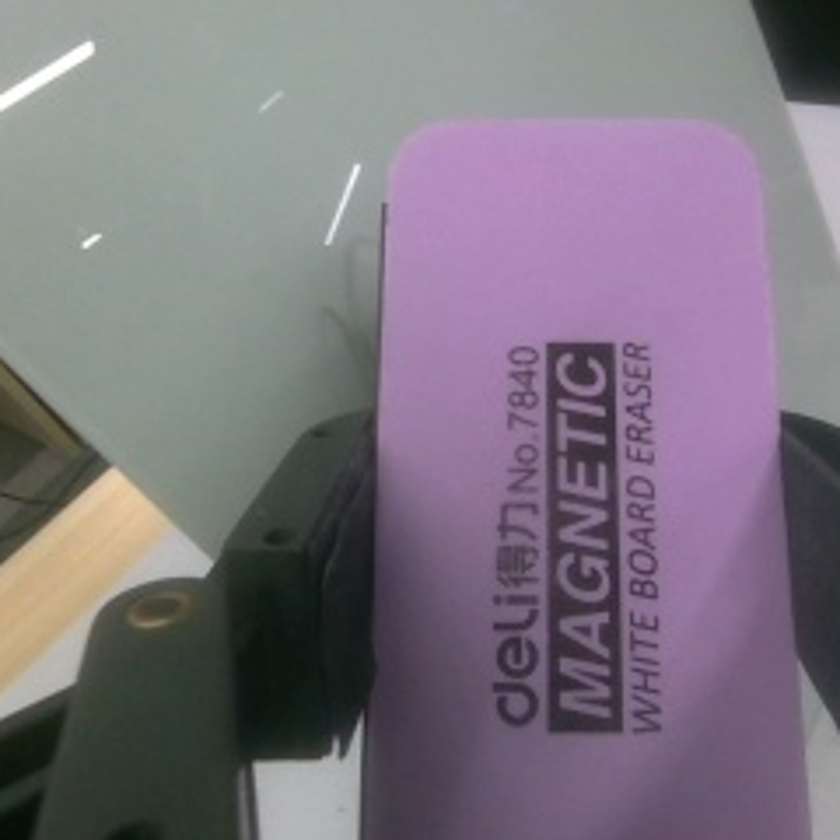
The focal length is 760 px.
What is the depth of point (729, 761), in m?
0.076
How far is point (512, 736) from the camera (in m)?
0.074
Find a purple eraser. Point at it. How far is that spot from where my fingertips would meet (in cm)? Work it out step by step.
Where the fingertips would meet: at (566, 463), depth ≈ 11.2 cm
Purple eraser: at (586, 708), depth ≈ 7.5 cm
Ahead = object depth − fingertip depth = 7.5 − 11.2 = -3.7 cm
Right of the fingertips ≈ -0.2 cm
Down from the fingertips ≈ 2.2 cm
Distance = √(ahead² + right² + down²) = √((-3.7)² + (-0.2)² + 2.2²) = 4.3 cm
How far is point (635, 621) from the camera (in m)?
0.077
